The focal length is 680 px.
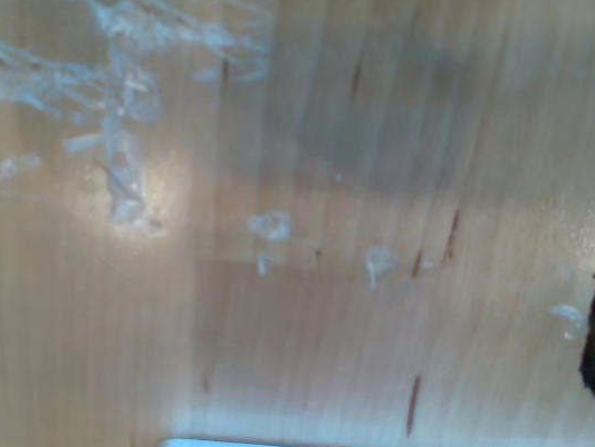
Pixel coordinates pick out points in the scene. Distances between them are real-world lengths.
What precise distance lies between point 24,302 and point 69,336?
0.035 ft

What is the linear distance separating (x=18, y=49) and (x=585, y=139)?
0.088 m

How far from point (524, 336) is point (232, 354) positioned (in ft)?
0.179

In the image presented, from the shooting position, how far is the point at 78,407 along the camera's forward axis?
0.139 m

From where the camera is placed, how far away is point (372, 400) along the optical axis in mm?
135

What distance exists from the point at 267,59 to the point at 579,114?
0.048m

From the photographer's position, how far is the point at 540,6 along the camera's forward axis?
0.324 feet

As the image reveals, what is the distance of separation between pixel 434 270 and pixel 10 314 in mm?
79

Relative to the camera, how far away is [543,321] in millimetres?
125

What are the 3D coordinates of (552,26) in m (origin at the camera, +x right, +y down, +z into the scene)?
(0.037, -0.028, 0.100)

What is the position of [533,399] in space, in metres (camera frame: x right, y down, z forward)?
(0.046, 0.034, 0.134)

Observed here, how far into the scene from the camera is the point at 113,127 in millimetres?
109

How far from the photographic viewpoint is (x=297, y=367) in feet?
0.432

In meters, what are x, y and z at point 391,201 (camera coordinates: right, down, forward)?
(0.016, -0.004, 0.114)

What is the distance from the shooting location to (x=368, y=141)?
4.29 inches

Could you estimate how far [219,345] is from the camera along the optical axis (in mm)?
130

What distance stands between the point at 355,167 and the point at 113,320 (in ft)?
0.179

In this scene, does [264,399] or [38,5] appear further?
[264,399]

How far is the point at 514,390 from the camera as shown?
13.3 cm
